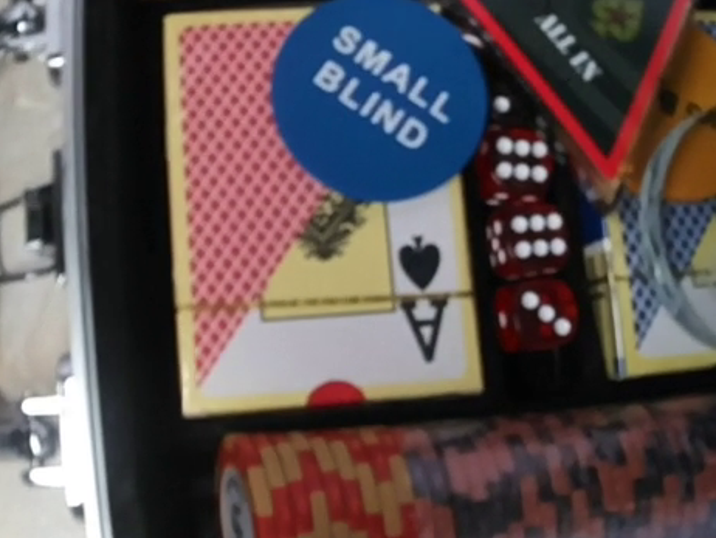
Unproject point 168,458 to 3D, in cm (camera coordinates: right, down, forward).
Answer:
(-4.0, 4.0, 16.0)

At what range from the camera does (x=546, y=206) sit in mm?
183

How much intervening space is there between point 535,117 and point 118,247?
0.326 ft

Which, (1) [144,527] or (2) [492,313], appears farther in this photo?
(2) [492,313]

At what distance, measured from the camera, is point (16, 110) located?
19.0 centimetres

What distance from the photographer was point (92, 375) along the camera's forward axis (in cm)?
15.3

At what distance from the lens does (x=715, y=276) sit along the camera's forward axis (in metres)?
0.176

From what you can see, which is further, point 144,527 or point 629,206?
point 629,206

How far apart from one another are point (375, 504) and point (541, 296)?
6.5 centimetres

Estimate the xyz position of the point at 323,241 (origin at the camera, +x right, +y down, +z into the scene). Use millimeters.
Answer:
(-7, -6, 169)

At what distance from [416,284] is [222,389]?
47 millimetres

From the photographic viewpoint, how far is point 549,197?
18.9 cm

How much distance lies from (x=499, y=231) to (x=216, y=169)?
0.221 ft

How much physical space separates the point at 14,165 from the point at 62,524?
9.0 cm

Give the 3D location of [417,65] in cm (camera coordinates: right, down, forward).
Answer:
(1.3, -4.5, 17.4)

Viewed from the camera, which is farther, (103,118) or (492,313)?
(492,313)

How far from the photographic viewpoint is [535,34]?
17.2cm

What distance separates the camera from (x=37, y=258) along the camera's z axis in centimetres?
18.5

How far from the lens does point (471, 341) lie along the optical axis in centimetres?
17.1

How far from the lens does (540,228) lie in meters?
0.181

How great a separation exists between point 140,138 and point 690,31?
13.5 cm
